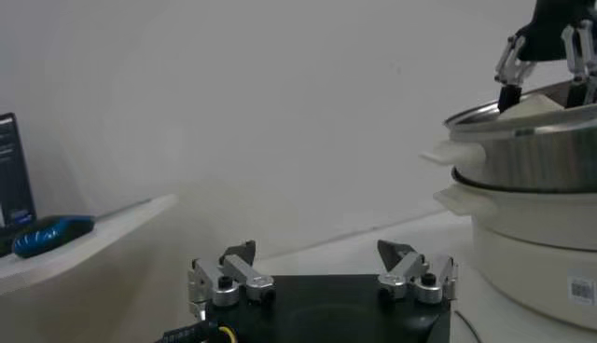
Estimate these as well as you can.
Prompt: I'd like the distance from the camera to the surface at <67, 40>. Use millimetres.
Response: 638 millimetres

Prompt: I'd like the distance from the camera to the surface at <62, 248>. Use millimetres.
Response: 357 millimetres

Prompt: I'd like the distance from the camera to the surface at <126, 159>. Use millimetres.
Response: 676 millimetres

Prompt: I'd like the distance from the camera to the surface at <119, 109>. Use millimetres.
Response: 659 millimetres

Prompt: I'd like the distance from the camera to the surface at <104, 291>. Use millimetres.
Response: 736 millimetres

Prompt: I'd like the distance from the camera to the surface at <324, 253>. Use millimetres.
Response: 643 millimetres

